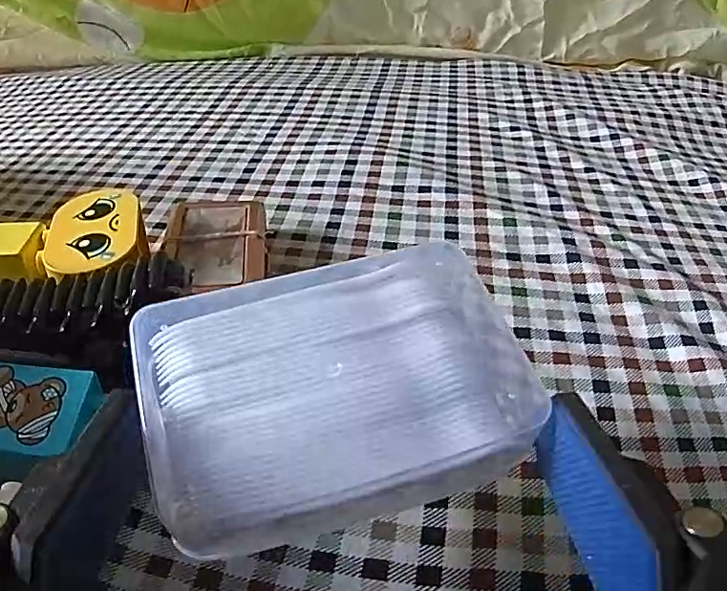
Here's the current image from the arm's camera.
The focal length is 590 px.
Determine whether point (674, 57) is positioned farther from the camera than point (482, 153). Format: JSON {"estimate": true}
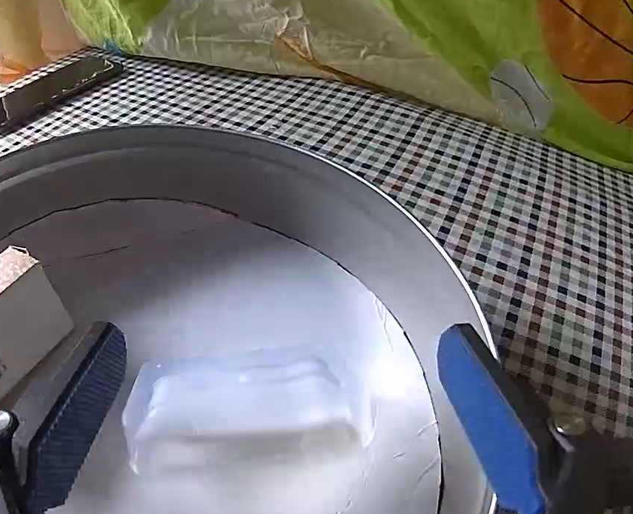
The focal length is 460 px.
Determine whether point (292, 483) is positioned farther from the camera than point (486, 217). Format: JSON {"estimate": false}
